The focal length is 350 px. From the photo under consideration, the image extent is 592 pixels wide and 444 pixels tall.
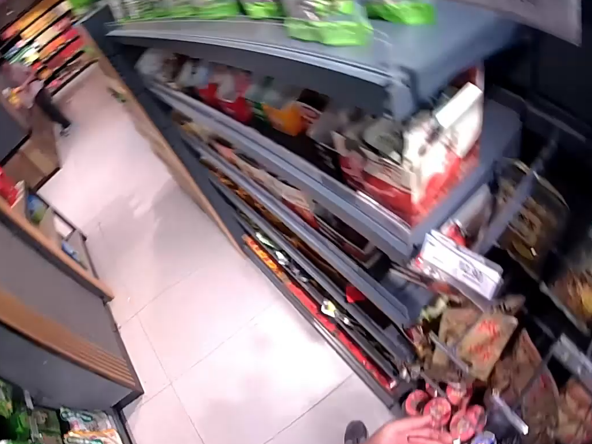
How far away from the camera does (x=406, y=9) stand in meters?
0.323

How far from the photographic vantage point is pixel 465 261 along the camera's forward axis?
359 mm

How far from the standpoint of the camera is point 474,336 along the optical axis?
2.201 feet

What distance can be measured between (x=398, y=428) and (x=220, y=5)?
2.357 ft

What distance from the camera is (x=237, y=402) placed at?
5.215 feet

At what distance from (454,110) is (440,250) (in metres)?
0.168

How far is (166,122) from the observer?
1.377 meters

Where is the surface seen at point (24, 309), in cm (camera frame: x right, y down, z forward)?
(-117.3, 37.0, 117.4)

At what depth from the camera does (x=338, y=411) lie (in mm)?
1420

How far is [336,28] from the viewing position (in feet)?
1.032

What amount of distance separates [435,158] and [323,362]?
142.9 cm

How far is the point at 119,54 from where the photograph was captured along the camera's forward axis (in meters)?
1.079

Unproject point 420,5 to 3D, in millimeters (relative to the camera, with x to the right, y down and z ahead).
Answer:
(145, -234, 316)

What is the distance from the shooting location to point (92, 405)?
149.7cm

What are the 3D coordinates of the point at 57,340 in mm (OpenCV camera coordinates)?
(-1090, 539, 1293)
